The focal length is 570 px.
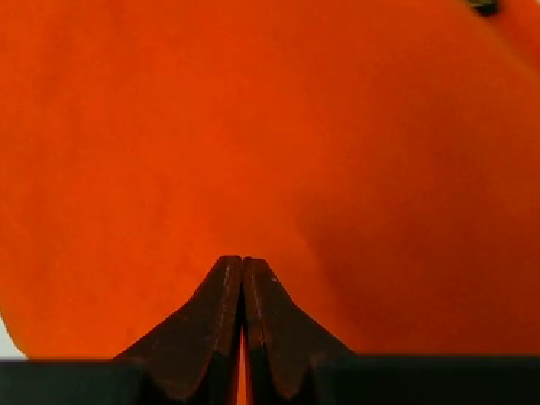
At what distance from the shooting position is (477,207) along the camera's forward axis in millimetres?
171

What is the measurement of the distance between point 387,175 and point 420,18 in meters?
0.047

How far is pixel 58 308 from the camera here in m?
0.200

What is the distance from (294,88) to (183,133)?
1.53 inches

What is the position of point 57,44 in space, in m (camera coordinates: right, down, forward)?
(-0.069, -0.051, 0.180)

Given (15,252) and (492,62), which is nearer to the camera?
(492,62)

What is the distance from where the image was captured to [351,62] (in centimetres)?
17.2

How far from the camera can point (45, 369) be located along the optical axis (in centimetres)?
3.3

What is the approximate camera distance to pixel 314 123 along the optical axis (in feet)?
0.586

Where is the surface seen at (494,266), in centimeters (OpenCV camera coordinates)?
(6.7, 1.9, 17.5)

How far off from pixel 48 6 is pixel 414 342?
6.31 inches

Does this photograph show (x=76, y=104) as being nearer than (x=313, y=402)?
No

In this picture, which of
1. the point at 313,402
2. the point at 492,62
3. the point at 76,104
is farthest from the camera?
the point at 76,104

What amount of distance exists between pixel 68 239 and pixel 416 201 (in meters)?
0.116

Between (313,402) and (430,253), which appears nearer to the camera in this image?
(313,402)

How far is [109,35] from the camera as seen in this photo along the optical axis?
178mm

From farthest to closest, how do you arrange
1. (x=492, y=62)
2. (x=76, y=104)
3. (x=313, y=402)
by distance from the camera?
1. (x=76, y=104)
2. (x=492, y=62)
3. (x=313, y=402)

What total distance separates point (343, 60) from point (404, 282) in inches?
2.86

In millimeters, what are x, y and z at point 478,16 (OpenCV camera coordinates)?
(59, -53, 164)

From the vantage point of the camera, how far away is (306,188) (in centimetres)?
18.4

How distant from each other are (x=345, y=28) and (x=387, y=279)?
0.262 feet

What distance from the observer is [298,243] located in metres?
0.189

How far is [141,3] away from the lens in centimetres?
17.4
